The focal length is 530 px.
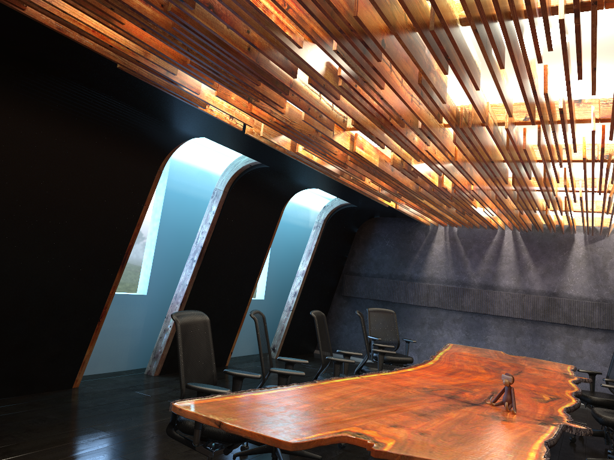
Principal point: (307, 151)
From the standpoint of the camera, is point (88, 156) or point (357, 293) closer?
point (88, 156)

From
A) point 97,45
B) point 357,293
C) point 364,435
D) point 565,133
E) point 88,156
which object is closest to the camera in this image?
point 364,435

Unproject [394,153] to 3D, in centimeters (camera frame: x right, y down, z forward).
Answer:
(91, 3, 544)

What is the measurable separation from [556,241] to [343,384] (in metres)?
7.40

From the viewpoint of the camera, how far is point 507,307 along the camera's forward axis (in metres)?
9.96

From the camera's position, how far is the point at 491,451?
2639 millimetres

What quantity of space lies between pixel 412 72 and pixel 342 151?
2.13m

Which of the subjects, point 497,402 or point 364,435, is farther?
point 497,402

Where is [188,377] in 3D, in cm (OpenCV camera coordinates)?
(-80, 153, 356)

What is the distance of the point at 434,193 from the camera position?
732 centimetres

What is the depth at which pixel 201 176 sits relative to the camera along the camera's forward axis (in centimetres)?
899

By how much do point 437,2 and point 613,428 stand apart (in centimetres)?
500

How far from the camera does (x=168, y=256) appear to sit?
8270mm

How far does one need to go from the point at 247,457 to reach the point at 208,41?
3562 mm

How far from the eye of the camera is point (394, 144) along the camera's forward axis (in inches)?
212

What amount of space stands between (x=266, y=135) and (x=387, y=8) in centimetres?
286

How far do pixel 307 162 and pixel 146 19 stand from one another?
355 cm

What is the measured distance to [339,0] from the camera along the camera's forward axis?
274 cm

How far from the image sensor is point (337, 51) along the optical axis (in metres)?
3.20

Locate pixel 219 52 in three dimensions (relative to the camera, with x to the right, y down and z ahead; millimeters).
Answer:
(-566, -642, 3414)

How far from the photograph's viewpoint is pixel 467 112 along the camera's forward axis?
4.57 metres

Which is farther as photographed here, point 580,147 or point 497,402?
point 580,147

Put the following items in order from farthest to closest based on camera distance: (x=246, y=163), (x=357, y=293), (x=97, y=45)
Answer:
(x=357, y=293), (x=246, y=163), (x=97, y=45)
